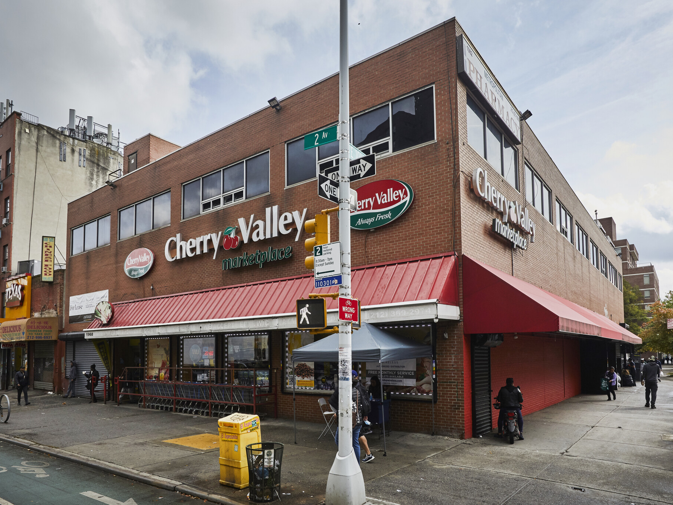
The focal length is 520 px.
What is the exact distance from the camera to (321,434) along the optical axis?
12538 millimetres

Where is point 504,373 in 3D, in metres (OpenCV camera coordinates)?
(4.79, 3.46, 14.78)

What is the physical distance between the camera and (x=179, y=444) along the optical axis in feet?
39.5

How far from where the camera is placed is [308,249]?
8320mm

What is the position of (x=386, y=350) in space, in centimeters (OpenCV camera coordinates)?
(105, 203, 1076)

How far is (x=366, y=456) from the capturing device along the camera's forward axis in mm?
9946

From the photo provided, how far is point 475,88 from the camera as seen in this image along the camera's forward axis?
1379cm

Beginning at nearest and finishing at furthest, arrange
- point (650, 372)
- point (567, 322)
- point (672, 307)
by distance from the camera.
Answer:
point (567, 322) < point (650, 372) < point (672, 307)

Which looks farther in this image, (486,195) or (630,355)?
(630,355)

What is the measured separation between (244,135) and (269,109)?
4.51ft

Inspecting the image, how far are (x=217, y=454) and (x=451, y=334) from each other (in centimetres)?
581

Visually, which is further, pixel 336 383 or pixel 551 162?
pixel 551 162

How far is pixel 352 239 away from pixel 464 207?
328cm

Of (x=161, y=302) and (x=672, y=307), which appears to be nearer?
(x=161, y=302)

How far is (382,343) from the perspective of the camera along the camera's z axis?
11182 millimetres

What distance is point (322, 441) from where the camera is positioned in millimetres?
11952

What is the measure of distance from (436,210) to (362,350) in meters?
4.21

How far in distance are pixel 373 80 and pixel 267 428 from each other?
9973mm

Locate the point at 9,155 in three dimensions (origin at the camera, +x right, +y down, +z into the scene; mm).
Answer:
(-22045, -6538, 35416)

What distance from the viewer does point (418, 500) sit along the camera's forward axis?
7613 mm

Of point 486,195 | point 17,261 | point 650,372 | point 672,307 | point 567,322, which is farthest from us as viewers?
point 672,307

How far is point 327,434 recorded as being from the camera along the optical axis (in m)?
12.8

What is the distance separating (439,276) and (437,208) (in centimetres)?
190
